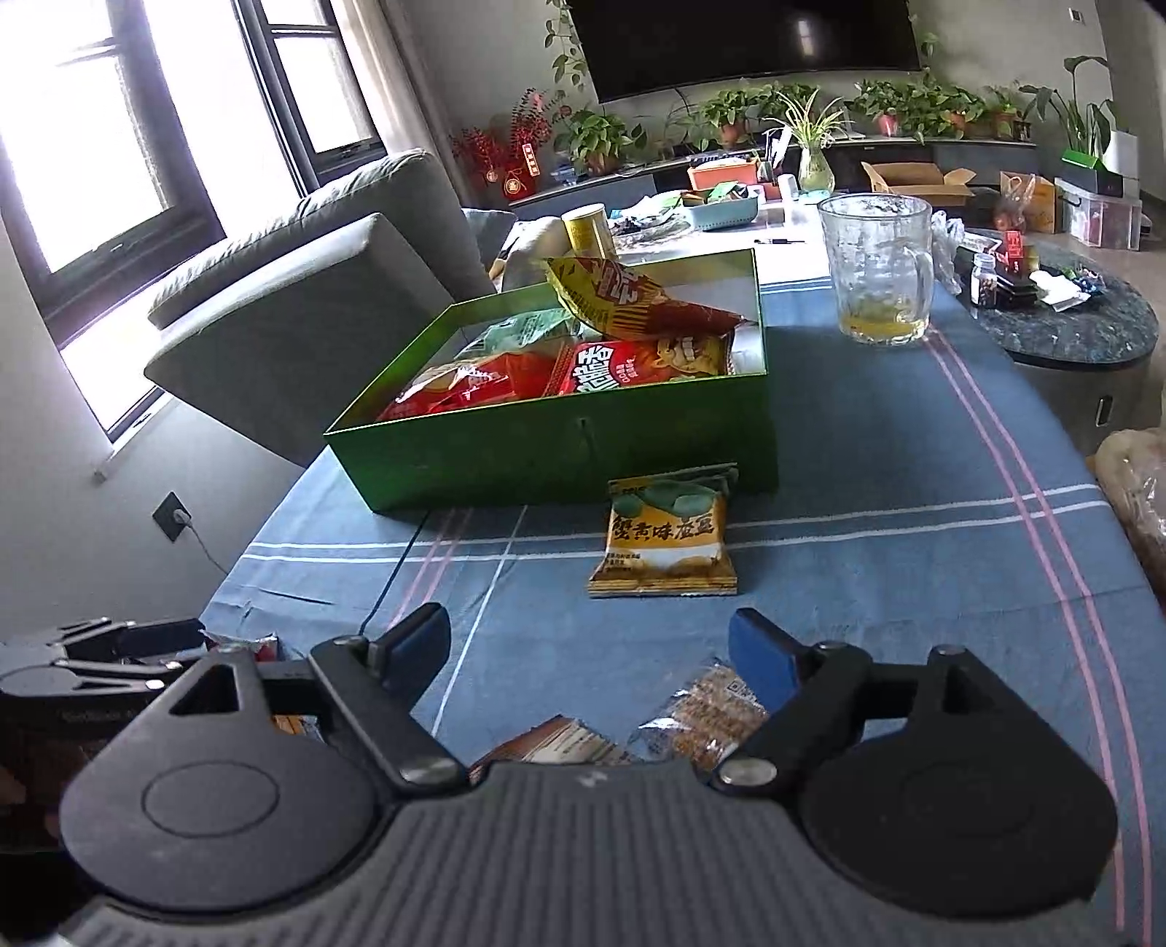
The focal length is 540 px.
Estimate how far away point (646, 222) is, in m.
1.076
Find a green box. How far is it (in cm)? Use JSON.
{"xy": [556, 449], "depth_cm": 28.7}
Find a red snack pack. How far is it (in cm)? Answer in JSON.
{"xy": [597, 366], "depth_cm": 31.0}
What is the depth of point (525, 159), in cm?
213.5
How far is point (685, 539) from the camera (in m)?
0.245
